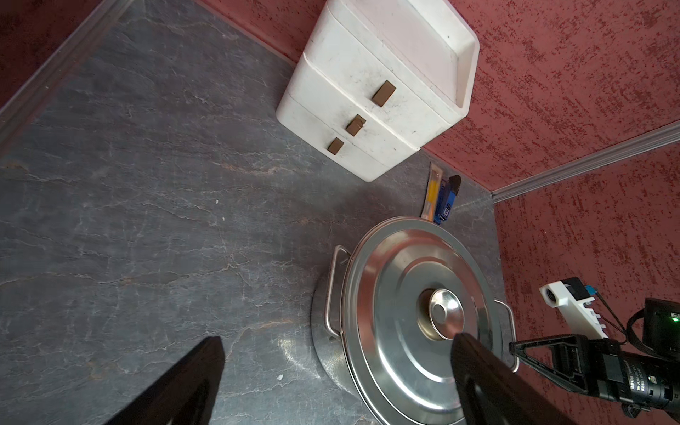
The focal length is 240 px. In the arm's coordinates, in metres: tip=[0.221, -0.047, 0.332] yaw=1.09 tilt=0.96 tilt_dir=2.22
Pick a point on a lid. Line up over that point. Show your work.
Lid: at (416, 295)
Where the gripper would land: (225, 319)
Error right in the image ≈ 0.219 m
Error up in the image ≈ 0.027 m
Image right, in the arm's axes = (cos(yaw), sin(yaw)) = (cos(1.09), sin(1.09)) = (0.462, 0.887)
Image up, in the arm's axes = (-sin(yaw), cos(yaw)) = (-0.887, 0.462)
Move = error right × image right + error up × image up = 0.219 × (0.462, 0.887) + 0.027 × (-0.887, 0.462) = (0.077, 0.207) m
New position = tip + move = (0.221, -0.047) + (0.077, 0.207) = (0.298, 0.160) m
Distance to move = √(0.077² + 0.207²) = 0.221 m
Lined up already (within 0.02 m)? 0.221 ≥ 0.02, so no
